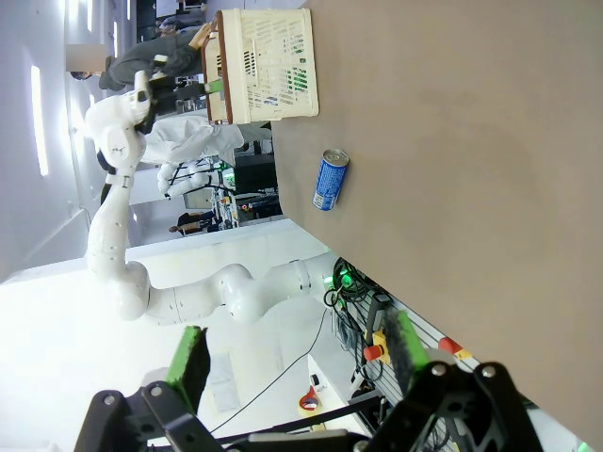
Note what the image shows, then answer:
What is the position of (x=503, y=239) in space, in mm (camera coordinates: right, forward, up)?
(230, 336, -8)

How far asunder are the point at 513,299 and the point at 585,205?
0.146 meters

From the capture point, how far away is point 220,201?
125.55 inches

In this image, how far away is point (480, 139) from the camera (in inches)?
13.38

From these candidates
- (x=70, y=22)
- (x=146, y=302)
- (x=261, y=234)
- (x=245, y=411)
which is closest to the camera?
(x=146, y=302)

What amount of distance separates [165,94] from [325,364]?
3.407 ft

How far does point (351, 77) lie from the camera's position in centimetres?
56.8

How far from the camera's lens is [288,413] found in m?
2.346

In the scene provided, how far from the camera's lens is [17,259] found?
72.17 inches

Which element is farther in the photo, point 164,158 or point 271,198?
point 271,198

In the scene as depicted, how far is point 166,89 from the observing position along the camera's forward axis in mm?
704

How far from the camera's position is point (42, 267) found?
69.10 inches

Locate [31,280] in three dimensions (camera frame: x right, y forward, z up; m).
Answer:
(-1.634, 1.584, -0.287)

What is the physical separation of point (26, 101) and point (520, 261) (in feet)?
10.862

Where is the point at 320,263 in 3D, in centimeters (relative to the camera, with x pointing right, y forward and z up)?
(6.4, 106.0, -9.5)

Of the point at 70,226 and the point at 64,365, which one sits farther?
the point at 70,226

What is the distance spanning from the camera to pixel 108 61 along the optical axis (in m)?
1.474

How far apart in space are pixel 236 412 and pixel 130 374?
2.806ft

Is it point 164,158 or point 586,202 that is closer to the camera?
point 586,202

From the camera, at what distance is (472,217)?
0.378 meters

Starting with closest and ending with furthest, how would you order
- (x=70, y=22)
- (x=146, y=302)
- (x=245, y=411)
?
(x=146, y=302)
(x=245, y=411)
(x=70, y=22)

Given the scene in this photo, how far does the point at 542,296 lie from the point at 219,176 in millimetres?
2907

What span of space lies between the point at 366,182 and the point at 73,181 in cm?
368.9
